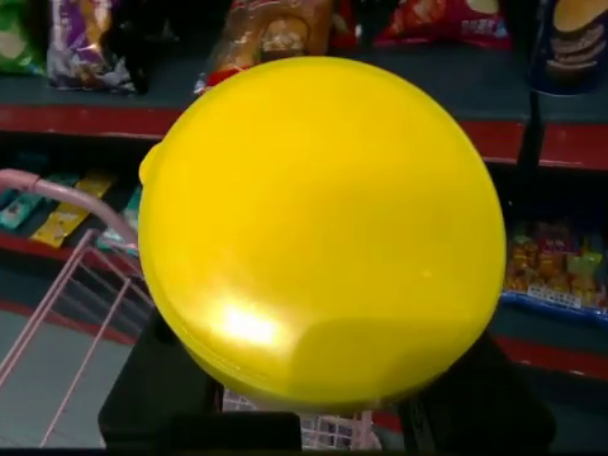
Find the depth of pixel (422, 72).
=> 511 mm
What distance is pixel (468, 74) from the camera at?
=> 492 mm
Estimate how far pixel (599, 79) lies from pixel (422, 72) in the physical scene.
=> 173 mm
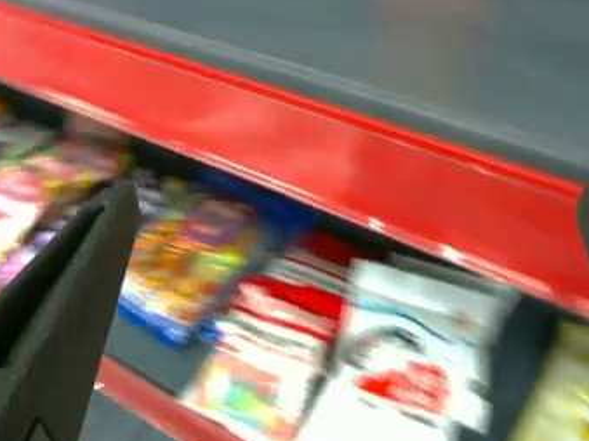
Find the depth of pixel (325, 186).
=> 225 mm
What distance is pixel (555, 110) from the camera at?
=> 209 mm
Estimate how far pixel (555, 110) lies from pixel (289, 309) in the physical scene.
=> 434 mm
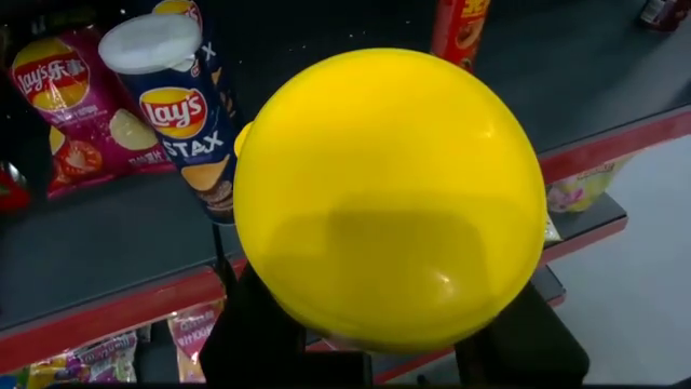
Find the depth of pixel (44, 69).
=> 375 mm
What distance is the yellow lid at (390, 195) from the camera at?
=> 63 mm
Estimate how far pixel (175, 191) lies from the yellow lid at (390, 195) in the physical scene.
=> 427 mm
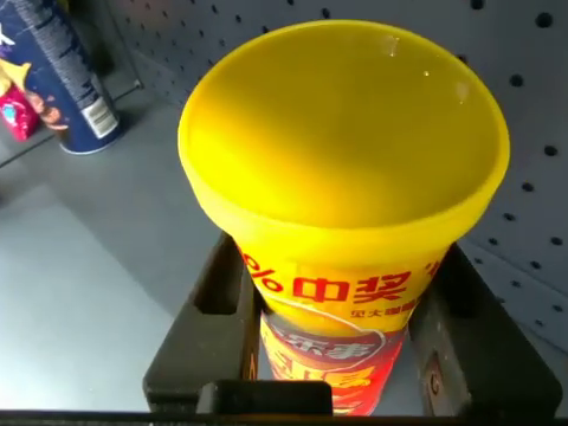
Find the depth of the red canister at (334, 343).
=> 91 mm
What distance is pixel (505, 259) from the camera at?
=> 226 mm
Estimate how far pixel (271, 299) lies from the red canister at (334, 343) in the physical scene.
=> 20 mm
